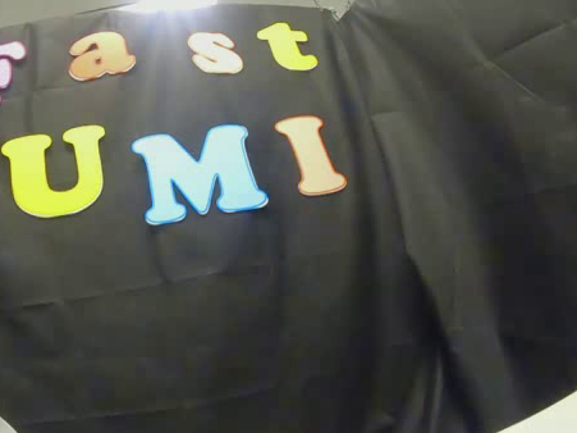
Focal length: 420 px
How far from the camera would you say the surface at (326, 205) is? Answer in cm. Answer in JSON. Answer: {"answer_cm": 124.6}
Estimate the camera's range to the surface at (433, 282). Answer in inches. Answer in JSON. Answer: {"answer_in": 42.3}
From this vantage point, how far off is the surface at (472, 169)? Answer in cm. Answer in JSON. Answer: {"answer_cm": 103.7}
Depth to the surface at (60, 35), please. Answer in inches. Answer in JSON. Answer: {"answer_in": 51.4}
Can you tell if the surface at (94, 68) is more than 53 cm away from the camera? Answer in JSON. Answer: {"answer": true}
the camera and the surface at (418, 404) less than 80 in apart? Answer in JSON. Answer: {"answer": true}
